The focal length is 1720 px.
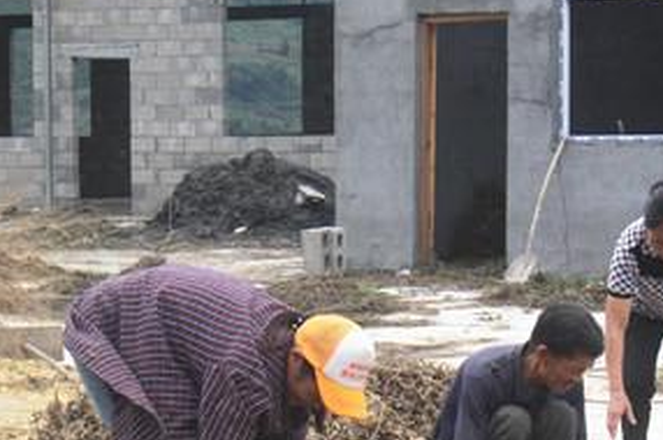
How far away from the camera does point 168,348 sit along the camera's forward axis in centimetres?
428

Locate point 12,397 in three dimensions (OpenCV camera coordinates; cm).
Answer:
(-164, 91, 875)

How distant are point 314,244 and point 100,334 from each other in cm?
1155

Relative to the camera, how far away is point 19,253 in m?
8.53

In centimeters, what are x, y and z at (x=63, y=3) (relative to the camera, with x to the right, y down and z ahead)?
(-395, -319, 2545)

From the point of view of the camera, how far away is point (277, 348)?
4136 mm

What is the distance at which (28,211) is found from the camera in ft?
30.0

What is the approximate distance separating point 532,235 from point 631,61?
71.2 inches

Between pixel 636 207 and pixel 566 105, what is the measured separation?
1128 millimetres

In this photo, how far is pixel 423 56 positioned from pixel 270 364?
12.0 meters

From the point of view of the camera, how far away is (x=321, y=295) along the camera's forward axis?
13.3 m

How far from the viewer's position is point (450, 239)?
53.9 feet

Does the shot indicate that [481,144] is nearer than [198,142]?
Yes

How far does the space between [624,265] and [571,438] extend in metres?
1.01

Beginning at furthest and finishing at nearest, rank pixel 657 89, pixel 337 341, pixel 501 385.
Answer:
pixel 657 89
pixel 501 385
pixel 337 341

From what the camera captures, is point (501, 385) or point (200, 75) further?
point (200, 75)

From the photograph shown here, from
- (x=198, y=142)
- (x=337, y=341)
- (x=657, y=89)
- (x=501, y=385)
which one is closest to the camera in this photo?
(x=337, y=341)

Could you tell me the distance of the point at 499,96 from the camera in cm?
1665

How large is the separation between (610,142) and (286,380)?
36.3ft

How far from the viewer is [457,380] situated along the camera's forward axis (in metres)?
5.30

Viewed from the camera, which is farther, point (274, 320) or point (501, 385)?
point (501, 385)

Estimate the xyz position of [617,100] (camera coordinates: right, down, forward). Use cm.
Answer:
(252, -105, 1527)

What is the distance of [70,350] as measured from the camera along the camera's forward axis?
4.52 metres
